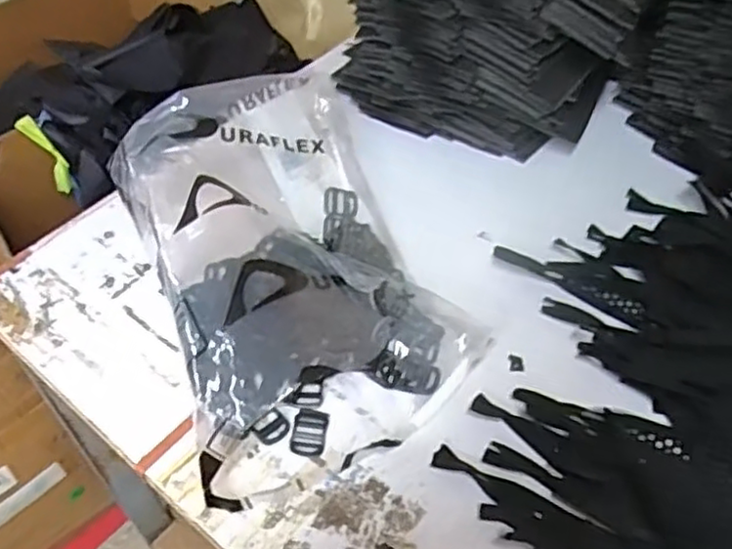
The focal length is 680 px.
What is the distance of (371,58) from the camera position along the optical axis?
73.6 cm

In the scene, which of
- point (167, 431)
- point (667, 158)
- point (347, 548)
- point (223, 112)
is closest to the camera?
point (347, 548)

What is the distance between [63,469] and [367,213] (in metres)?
0.700

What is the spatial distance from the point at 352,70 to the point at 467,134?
0.154 m

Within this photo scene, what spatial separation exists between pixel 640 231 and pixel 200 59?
0.623 m

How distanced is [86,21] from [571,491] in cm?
130.8

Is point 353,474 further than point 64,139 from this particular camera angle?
No

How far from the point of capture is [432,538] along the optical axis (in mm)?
471

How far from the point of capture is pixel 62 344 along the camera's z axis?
57.4cm

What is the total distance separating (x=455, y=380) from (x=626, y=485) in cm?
13.7

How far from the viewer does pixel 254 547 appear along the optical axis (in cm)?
46.5

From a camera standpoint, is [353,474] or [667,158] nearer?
[353,474]

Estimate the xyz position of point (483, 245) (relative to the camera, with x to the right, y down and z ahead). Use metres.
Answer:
(0.110, -0.027, 0.645)

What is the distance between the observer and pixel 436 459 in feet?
1.651

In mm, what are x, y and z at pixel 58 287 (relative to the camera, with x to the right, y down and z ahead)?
(-287, 12, 615)

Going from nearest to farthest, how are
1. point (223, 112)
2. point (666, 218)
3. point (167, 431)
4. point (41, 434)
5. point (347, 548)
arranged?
1. point (347, 548)
2. point (167, 431)
3. point (223, 112)
4. point (666, 218)
5. point (41, 434)

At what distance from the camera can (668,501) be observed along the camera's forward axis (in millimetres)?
474

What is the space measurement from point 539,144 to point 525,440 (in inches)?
13.93

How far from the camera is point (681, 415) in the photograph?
1.732 ft

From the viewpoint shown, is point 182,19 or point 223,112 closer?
point 223,112

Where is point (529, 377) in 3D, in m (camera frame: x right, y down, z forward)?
(0.131, 0.083, 0.554)

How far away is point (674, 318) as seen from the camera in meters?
0.550

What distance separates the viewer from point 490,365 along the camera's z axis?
22.06 inches
